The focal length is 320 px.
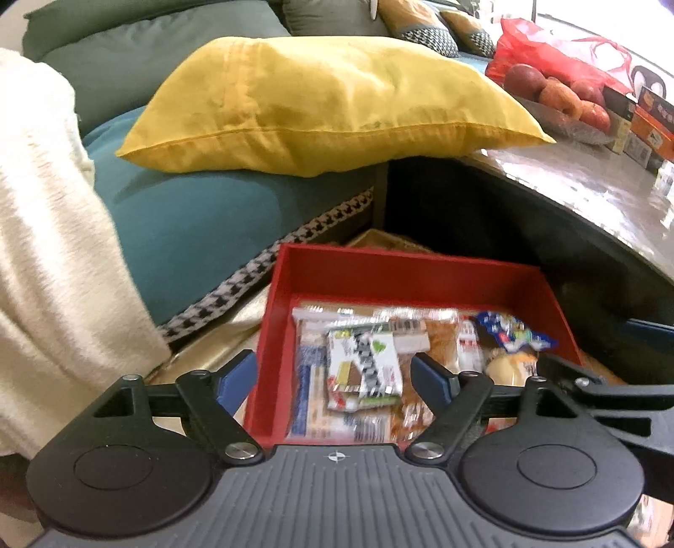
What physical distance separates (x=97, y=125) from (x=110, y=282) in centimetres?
56.0

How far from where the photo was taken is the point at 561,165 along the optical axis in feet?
0.968

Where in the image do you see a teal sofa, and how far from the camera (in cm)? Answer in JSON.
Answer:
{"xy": [198, 228], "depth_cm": 24.5}

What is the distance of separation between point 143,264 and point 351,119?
206 millimetres

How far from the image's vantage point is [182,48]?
0.549 metres

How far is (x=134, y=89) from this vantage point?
0.497m

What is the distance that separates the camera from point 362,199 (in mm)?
391

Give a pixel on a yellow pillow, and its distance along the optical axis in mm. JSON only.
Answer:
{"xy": [337, 106], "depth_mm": 235}

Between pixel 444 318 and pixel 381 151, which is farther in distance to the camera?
pixel 444 318

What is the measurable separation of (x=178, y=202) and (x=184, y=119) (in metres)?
0.076

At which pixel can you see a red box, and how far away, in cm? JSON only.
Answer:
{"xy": [405, 270], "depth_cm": 31.1}

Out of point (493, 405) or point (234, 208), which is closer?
point (493, 405)

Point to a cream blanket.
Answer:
(46, 253)

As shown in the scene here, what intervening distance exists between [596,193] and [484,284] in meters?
0.180

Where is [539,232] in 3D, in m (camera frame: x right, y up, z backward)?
(0.213, 0.054, -0.276)

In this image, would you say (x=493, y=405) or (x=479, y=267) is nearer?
(x=493, y=405)

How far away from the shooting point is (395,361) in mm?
246

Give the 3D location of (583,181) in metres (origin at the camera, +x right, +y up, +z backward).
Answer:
(0.294, 0.122, -0.272)

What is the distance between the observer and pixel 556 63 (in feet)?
1.290

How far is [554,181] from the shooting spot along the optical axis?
26.2cm

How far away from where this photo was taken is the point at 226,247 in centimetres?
26.5

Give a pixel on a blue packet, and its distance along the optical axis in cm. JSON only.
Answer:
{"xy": [512, 335], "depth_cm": 27.0}
